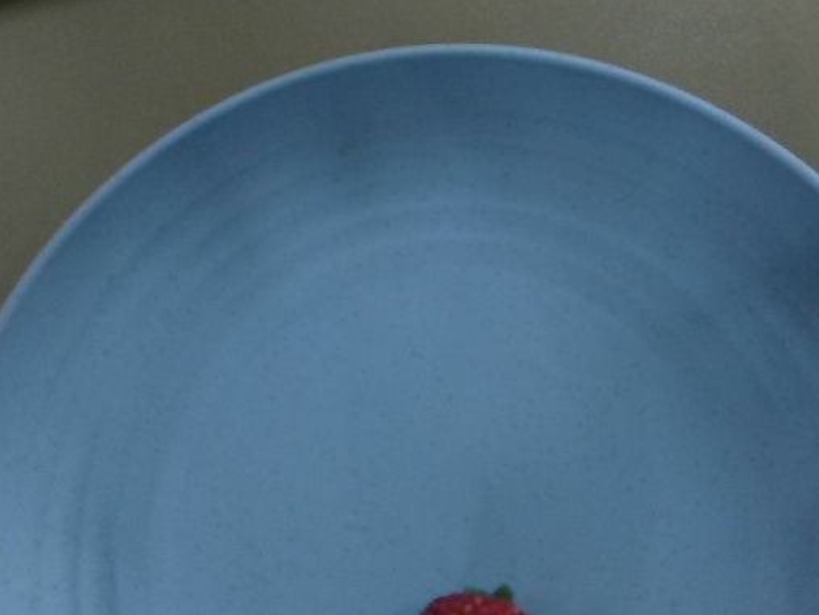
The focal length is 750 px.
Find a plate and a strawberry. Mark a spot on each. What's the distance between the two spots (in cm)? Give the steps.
Plate: pixel (435, 320), depth ≈ 17.9 cm
Strawberry: pixel (500, 609), depth ≈ 16.3 cm
Difference across the image ≈ 6.3 cm
Depth difference = 17.9 - 16.3 = 1.6 cm
Straight-line distance = √(difference across the image² + depth difference²) = √(6.3² + 1.6²) = 6.5 cm
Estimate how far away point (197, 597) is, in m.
0.174
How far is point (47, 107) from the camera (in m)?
0.209
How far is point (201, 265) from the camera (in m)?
0.177
